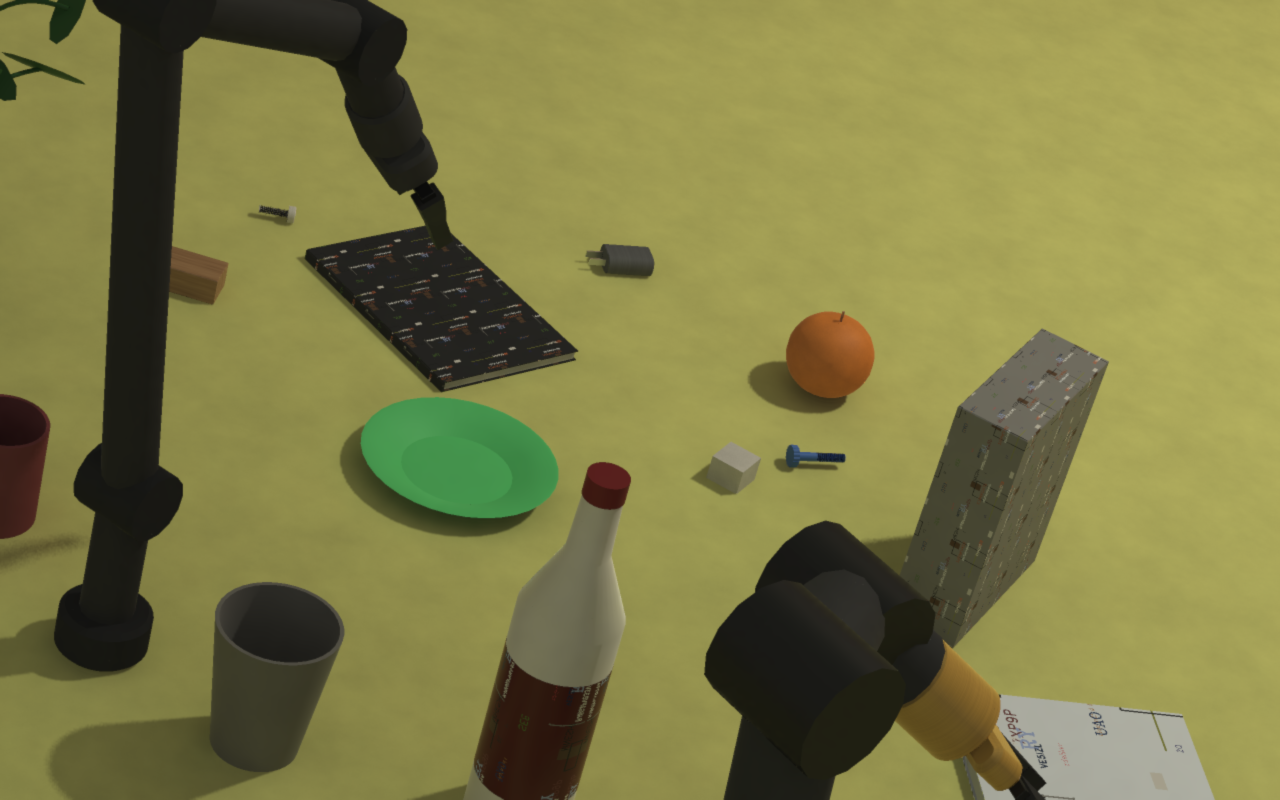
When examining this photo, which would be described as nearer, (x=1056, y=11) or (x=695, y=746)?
(x=695, y=746)

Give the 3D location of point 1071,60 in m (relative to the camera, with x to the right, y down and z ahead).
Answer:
(0.467, -0.368, 3.570)

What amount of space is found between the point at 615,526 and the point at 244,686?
0.945 feet

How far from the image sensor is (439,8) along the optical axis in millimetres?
3329

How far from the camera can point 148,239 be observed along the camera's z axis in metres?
2.145

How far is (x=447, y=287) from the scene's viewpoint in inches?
113.37

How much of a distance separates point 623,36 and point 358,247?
57.7 centimetres

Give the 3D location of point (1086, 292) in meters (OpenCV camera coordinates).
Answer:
(0.428, -0.103, 3.157)

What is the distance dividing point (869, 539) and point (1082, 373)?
23.8 centimetres

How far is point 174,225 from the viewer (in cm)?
287.9

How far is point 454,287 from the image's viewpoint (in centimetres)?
288.2

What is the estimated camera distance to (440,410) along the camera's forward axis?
106.87 inches

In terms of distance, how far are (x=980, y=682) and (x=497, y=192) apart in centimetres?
96.6

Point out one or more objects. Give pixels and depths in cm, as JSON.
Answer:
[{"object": "charger", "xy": [623, 259], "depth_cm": 297.3}, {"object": "box", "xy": [1000, 480], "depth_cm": 254.5}]

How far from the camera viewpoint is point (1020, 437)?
2.521m

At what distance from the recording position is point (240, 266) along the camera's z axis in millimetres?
2850

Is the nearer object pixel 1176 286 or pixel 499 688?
pixel 499 688
